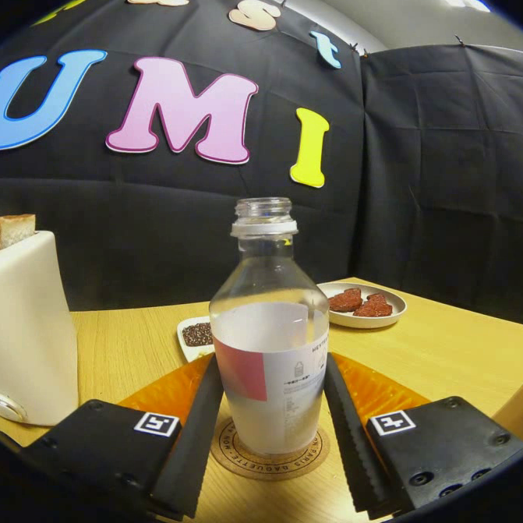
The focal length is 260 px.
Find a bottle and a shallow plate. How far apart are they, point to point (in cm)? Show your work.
Bottle: at (270, 337), depth ≈ 10.2 cm
Shallow plate: at (365, 321), depth ≈ 38.4 cm
Offset in the image plane ≈ 16.7 cm
Depth offset = 38.4 - 10.2 = 28.2 cm
Straight-line distance = √(offset in the image plane² + depth offset²) = √(16.7² + 28.2²) = 32.8 cm
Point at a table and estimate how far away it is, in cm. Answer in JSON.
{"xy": [459, 344], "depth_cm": 32.9}
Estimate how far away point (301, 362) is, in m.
0.103
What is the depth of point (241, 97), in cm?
56.8
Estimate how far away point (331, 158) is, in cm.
89.1
